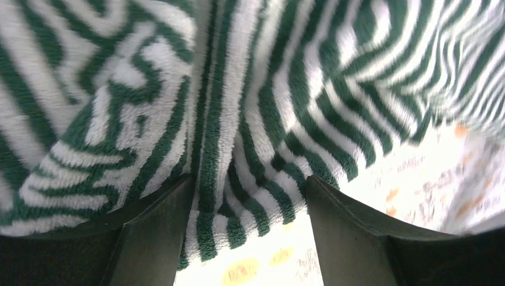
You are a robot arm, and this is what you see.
Under 3 centimeters from my fingertips to the striped towel at (253,93)? True or false?
Answer:
False.
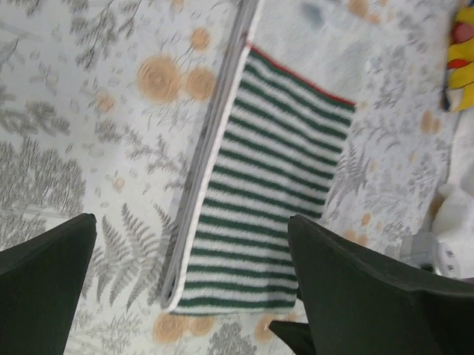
Under 10 centimeters from my fingertips to the towel at (282,121)? True or false?
Answer:
False.
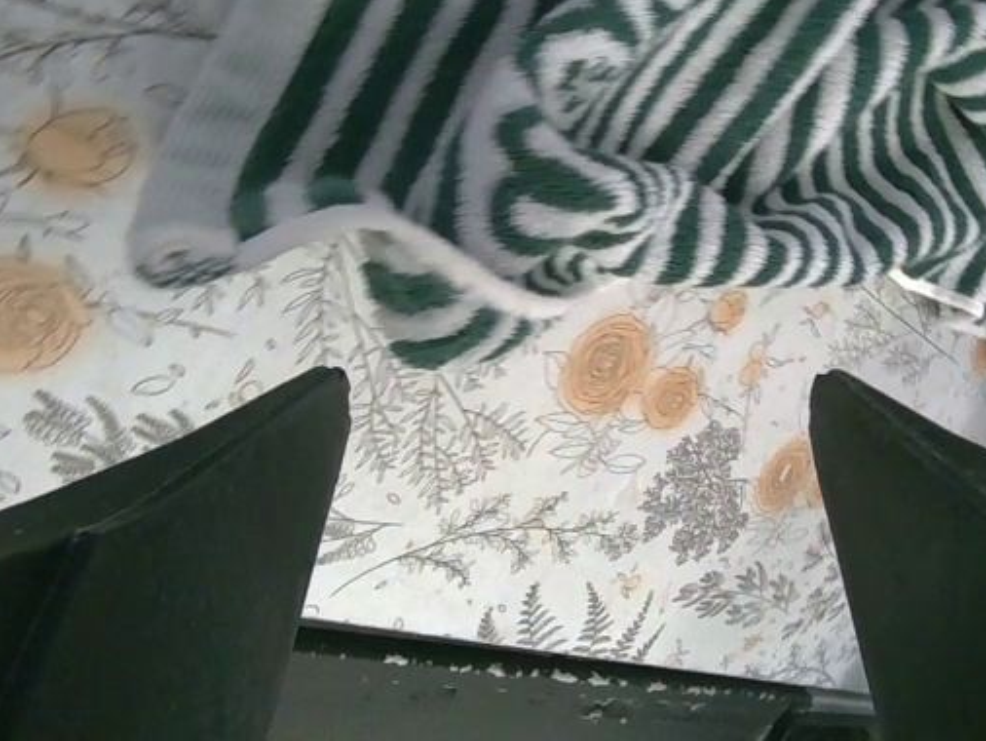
Under 25 centimeters from my fingertips to the striped towel at (653,43)? True or false?
Answer:
True.
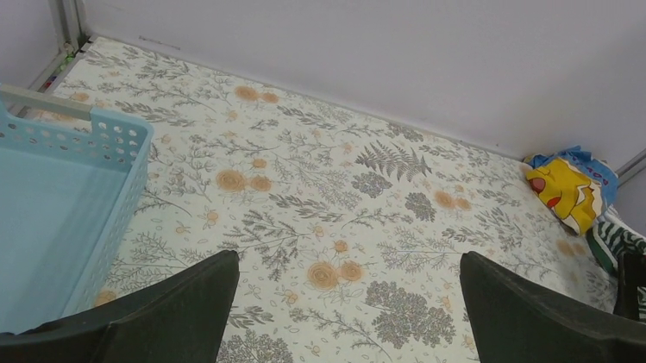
Under 90 centimeters from my fingertips to the blue basket at (67,176)? True or false?
Answer:
True.
